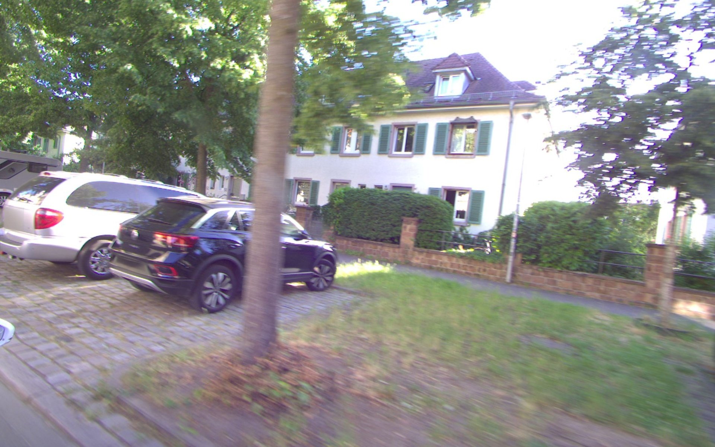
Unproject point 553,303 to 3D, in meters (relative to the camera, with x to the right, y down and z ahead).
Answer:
(4.04, 1.39, 7.64)

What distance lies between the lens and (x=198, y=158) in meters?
12.6

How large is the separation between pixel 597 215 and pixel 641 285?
408cm

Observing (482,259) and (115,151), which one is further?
(115,151)

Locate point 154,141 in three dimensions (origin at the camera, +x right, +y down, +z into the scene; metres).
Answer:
(-6.89, -2.97, 12.38)

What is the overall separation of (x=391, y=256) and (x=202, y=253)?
8649 mm

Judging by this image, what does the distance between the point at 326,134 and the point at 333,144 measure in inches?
10.6

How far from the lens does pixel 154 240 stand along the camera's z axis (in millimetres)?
4740

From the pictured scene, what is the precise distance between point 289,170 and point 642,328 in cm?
648

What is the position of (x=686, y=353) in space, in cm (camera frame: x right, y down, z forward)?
(463, 164, 521)

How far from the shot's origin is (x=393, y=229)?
13.0 meters

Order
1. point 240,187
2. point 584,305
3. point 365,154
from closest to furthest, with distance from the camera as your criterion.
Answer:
1. point 584,305
2. point 365,154
3. point 240,187

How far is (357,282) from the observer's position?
830 cm

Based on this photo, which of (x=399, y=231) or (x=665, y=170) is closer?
(x=665, y=170)

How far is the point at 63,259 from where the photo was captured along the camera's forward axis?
19.1 feet

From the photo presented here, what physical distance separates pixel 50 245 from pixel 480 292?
26.1 ft

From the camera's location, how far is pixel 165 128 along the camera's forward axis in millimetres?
13370

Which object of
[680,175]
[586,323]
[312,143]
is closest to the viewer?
[312,143]

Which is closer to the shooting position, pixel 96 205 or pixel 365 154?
pixel 96 205

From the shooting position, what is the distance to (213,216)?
17.0ft

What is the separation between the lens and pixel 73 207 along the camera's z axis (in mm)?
5839

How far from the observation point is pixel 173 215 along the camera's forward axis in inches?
202

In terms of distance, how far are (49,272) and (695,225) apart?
1823 cm
